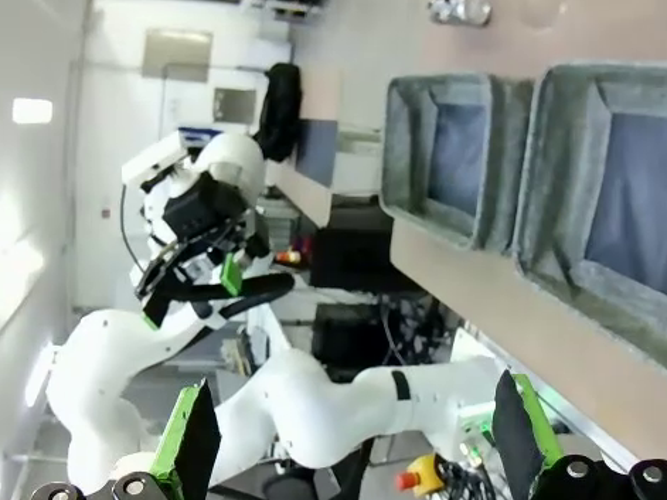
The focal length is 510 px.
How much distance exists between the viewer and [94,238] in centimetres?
565.3

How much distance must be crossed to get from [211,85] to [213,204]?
568.9cm

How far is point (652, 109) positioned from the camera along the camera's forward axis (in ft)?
1.35

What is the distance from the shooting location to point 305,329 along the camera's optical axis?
3080mm

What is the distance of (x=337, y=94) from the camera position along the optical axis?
1788 millimetres

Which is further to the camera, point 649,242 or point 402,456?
point 402,456

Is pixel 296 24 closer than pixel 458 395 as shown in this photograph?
No

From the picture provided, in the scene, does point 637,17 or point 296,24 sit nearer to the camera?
point 637,17

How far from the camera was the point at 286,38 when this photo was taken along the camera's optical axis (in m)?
5.90

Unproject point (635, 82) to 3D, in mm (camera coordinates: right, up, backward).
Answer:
(287, 159, -418)

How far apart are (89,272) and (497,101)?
19.803ft

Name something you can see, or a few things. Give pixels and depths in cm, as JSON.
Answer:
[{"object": "can", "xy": [456, 7], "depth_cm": 68.7}]

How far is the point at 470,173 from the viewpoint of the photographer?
2.389 ft

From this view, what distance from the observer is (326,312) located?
2925 mm

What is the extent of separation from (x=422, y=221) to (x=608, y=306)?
0.35 metres

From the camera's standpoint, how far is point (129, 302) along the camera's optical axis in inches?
236.13

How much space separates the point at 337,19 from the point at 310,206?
296.5 cm

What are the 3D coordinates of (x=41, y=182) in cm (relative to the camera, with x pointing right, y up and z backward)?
(-258.1, 61.4, -409.0)
